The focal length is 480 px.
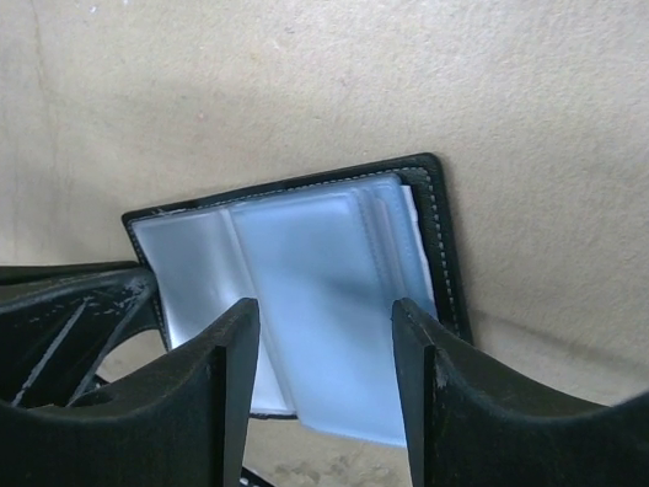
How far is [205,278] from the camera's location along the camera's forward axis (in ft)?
0.69

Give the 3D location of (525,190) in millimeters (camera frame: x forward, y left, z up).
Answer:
(134, -56, 15)

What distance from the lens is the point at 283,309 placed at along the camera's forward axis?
18.7 cm

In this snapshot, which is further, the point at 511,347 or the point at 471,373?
the point at 511,347

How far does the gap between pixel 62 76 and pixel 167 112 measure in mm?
67

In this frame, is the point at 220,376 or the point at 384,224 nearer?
the point at 220,376

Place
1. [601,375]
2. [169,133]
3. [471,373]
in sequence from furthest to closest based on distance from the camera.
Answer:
[169,133] > [601,375] > [471,373]

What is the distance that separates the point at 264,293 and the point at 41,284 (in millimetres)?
88

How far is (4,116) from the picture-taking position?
25.6 centimetres

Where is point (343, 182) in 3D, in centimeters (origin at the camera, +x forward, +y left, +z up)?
(15.9, -0.6, 2.0)

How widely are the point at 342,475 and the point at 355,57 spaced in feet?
0.58

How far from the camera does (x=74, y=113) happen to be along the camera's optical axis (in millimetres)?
225

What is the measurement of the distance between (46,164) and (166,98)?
10.4 centimetres

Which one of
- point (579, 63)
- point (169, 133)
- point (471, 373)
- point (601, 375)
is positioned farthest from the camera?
point (169, 133)

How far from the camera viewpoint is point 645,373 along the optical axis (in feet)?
0.44

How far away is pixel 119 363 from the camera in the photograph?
288 millimetres

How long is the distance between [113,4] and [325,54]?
0.317ft

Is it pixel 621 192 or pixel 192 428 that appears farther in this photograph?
pixel 621 192

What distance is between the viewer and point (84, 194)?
244mm

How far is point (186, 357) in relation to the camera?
0.315 feet

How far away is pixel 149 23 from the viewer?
18.2 centimetres

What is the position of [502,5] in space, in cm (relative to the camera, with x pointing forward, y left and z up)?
(12.1, -4.5, 6.0)

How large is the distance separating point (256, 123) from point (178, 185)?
0.05 meters
